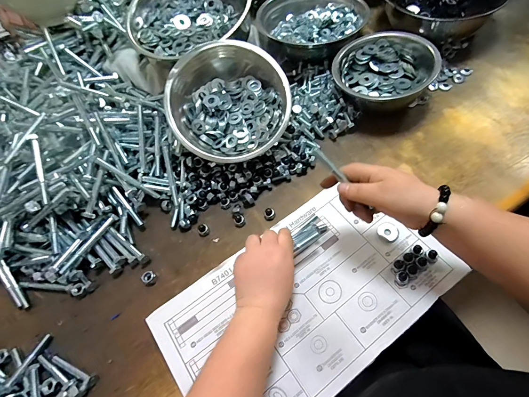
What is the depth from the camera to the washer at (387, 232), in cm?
41.5
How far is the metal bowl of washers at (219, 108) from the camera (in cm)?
46.7
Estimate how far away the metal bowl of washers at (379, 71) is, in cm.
51.2
